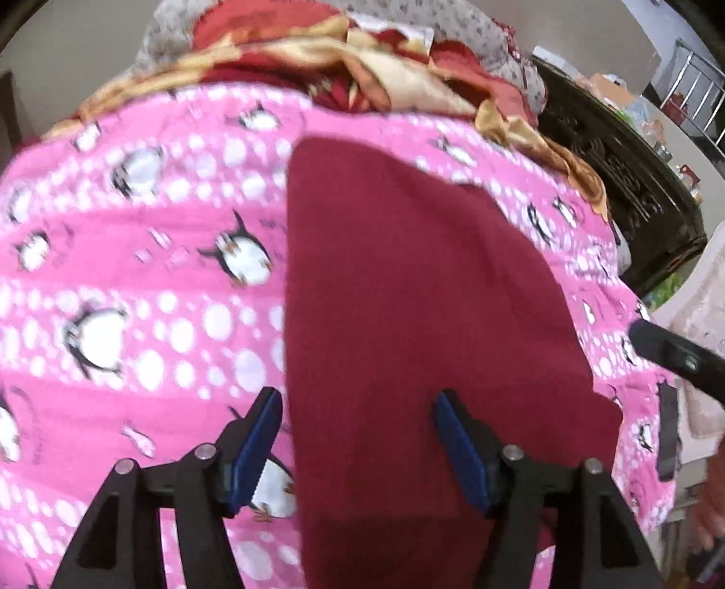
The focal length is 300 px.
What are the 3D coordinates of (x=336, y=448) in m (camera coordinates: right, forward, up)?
(-0.010, 0.098, -0.056)

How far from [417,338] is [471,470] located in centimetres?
6.6

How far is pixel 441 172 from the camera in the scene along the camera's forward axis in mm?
233

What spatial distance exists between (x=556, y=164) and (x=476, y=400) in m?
0.555

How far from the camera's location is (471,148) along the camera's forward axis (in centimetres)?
28.2

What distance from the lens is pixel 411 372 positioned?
0.120m

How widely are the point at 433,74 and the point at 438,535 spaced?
490 mm

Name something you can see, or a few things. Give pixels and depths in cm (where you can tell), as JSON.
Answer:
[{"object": "dark carved wooden cabinet", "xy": [625, 179]}, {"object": "white chair", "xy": [716, 286]}, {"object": "pink penguin-print bedsheet", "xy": [128, 276], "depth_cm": 15.4}, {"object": "dark red garment", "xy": [417, 315], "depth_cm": 13.4}]

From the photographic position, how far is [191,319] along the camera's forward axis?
0.157m

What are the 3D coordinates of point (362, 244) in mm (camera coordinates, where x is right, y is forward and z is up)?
(0, 141, 24)

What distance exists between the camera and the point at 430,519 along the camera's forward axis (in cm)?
9.0

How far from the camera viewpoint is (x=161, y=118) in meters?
0.191

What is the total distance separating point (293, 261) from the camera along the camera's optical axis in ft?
0.432

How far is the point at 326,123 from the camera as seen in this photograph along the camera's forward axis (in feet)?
0.774

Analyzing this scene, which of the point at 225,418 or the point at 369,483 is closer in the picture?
the point at 369,483

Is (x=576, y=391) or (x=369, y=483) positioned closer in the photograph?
(x=369, y=483)

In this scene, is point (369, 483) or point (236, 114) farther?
point (236, 114)

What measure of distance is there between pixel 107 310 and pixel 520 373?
0.818ft
